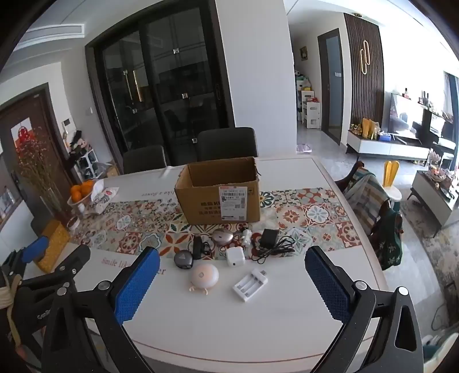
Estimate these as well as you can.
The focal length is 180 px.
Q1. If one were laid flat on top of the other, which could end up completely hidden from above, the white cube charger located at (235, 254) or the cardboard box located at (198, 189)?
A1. the white cube charger

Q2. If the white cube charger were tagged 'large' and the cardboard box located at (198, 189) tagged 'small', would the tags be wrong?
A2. yes

